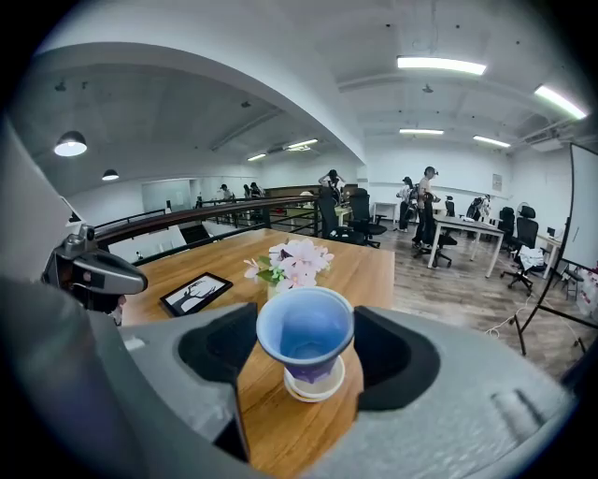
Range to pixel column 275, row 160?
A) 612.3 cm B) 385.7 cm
A) 612.3 cm
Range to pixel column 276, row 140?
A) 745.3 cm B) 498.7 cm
B) 498.7 cm
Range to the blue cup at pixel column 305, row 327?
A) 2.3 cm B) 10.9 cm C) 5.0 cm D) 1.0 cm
B) 10.9 cm
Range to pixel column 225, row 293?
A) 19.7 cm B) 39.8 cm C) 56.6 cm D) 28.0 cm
B) 39.8 cm
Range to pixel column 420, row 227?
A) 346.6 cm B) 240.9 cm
B) 240.9 cm
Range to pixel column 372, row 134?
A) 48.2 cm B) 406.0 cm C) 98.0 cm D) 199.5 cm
B) 406.0 cm
